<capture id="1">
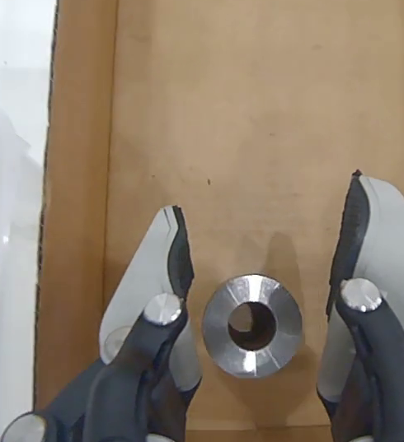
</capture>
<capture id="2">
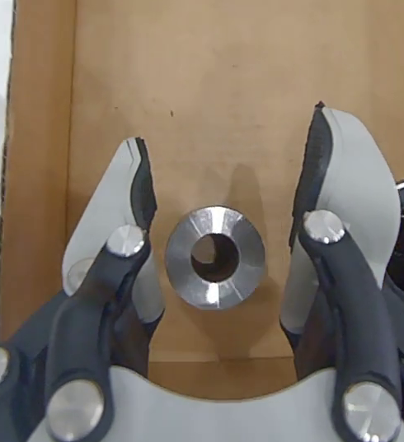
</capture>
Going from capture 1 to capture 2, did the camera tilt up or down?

down

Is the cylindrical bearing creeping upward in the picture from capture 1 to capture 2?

yes

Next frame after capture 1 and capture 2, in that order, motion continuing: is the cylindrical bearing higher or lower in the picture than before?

higher

